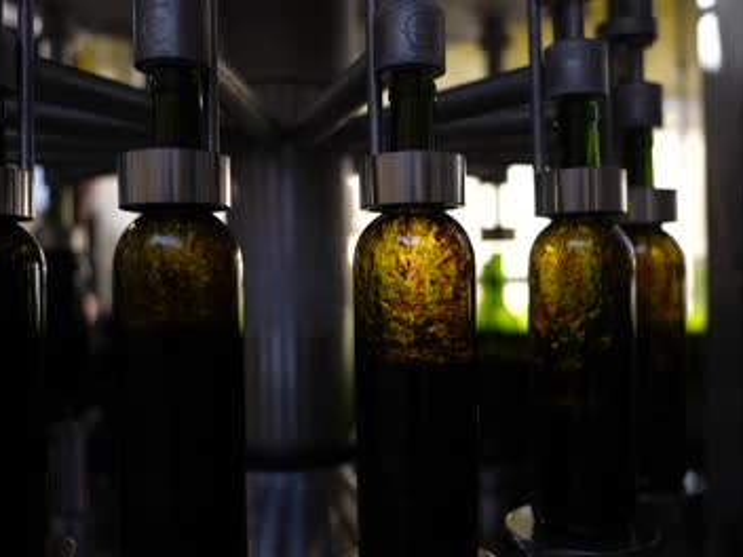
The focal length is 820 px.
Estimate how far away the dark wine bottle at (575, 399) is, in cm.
51.1
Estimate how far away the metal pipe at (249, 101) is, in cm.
54.2
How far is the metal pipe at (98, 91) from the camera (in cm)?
50.6
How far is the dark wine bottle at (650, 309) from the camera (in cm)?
64.2
